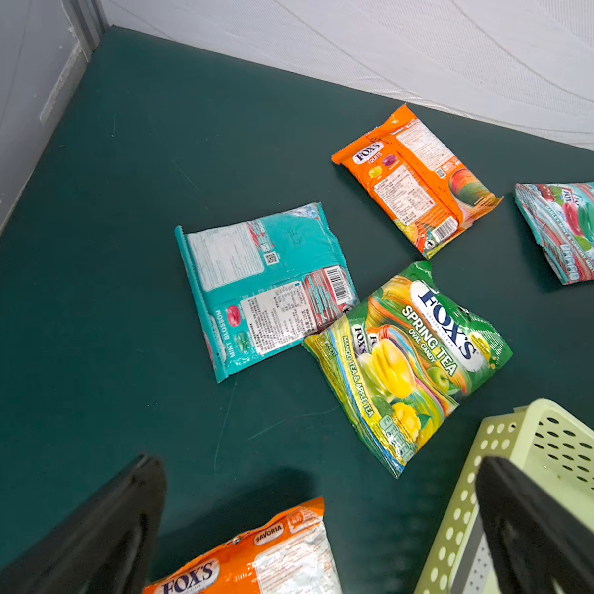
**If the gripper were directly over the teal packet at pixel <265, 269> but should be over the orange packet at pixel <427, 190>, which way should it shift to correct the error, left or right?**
right

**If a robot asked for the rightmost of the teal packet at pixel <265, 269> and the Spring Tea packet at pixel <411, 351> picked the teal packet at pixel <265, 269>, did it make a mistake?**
yes

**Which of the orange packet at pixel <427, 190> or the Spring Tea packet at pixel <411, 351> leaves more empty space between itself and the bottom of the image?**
the orange packet

